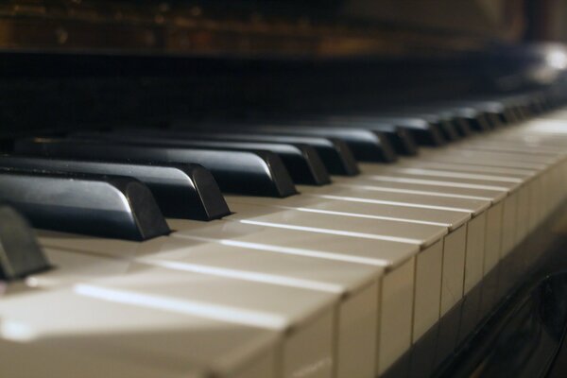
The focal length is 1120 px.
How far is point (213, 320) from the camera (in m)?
0.213
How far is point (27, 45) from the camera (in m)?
0.337
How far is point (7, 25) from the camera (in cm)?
33.0
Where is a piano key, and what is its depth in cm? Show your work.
Position in the image: (215, 162)
Opposite edges: (17, 141), (289, 177)
Size in the image = √((289 − 17)² + (177 − 141)²) = 274 px
Actual size ≈ 8.0 cm
Distance = focal length × actual size / size in the image = 1120 × 8.0 / 274 = 32.7 cm
